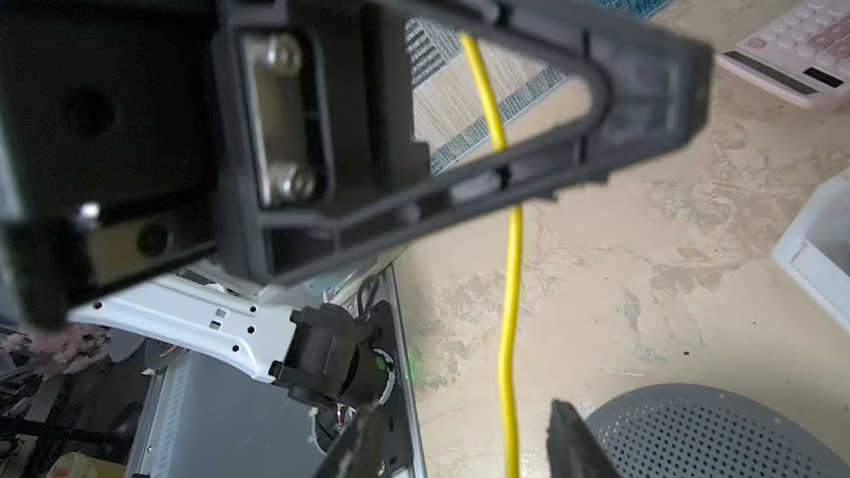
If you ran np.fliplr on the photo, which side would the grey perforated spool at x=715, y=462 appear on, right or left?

Left

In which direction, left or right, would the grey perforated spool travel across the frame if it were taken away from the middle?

Right

